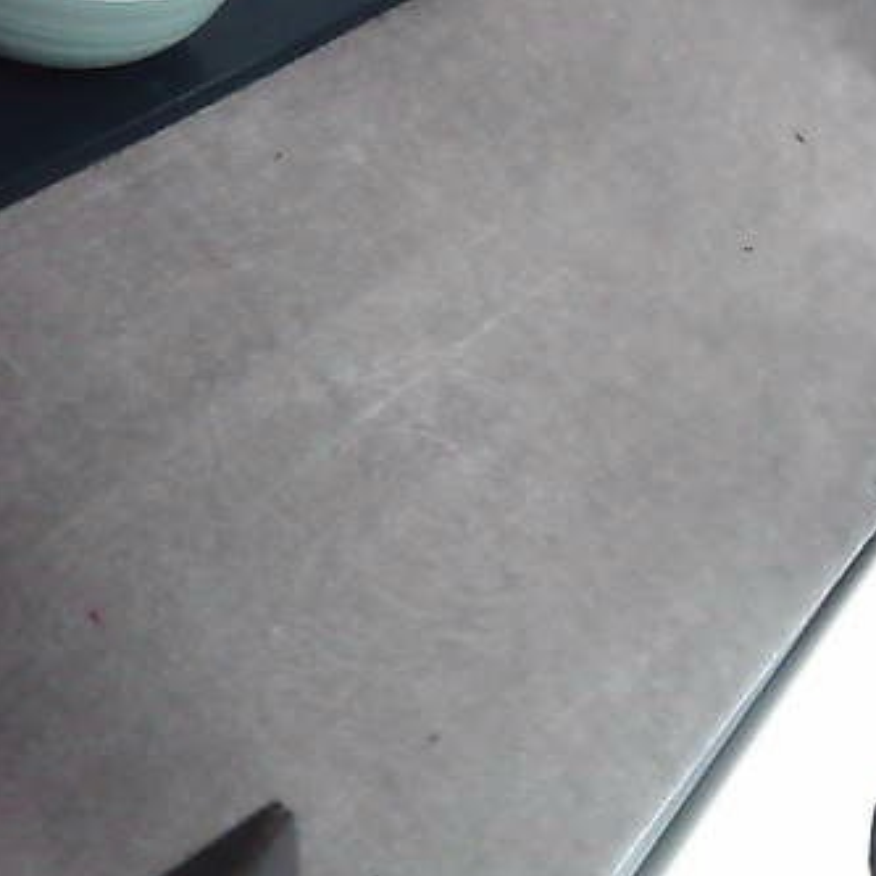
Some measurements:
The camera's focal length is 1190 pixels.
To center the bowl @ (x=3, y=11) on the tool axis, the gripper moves 15 centimeters to the left and 9 centimeters up.
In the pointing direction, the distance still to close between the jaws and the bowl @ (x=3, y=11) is 23 centimeters.
